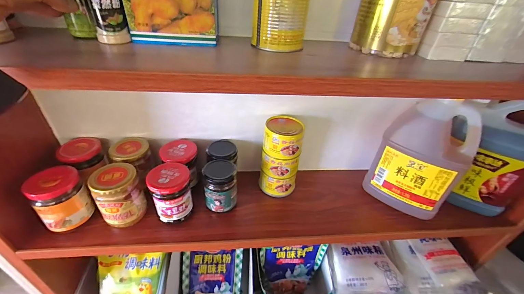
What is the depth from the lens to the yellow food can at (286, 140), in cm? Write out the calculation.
Edge pixels: (283, 115), (283, 159)
Physical size across the view ~ 8.0 cm
Size in pixels = 159 - 115 = 44 px
Focal length ~ 240 px
Distance from the camera = focal length * physical size / size in pixels = 240 * 8.0 / 44 = 43.6 cm
